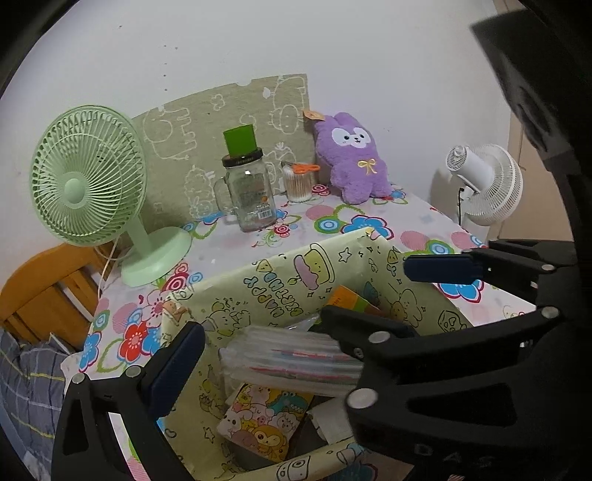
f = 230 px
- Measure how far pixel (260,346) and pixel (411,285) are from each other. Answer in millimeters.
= 119
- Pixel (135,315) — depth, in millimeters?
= 284
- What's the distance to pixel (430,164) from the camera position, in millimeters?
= 644
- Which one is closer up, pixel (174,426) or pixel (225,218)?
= pixel (174,426)
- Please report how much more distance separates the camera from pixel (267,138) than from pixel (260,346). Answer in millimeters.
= 310
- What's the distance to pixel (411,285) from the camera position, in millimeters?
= 157
